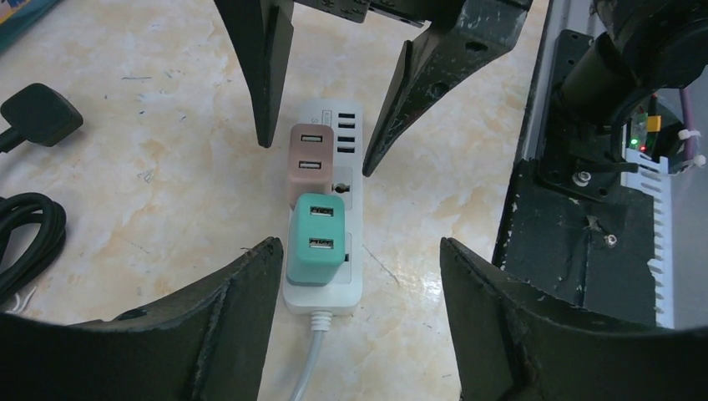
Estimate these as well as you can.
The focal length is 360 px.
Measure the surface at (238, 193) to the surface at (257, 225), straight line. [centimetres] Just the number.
3.1
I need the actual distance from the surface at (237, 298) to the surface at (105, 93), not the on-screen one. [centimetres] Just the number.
29.9
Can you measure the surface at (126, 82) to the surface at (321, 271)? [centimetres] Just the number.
25.8
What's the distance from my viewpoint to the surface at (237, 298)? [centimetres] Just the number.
9.4
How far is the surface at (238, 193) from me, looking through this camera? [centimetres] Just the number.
27.4
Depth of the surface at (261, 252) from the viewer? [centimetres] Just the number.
12.4
